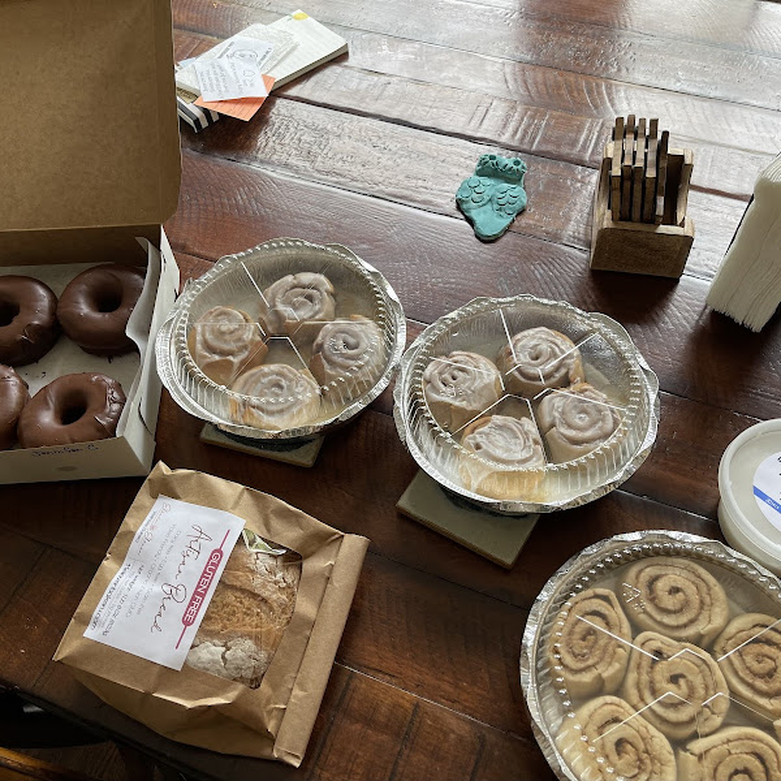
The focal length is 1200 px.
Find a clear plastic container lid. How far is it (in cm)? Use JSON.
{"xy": [527, 402], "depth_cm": 100.8}
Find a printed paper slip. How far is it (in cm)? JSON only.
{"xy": [165, 582], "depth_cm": 91.1}
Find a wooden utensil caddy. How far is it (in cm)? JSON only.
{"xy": [644, 236], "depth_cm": 110.7}
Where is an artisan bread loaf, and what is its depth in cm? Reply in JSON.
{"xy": [246, 616], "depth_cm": 90.3}
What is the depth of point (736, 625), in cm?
88.4
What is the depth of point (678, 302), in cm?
112.9
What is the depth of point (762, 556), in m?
0.932
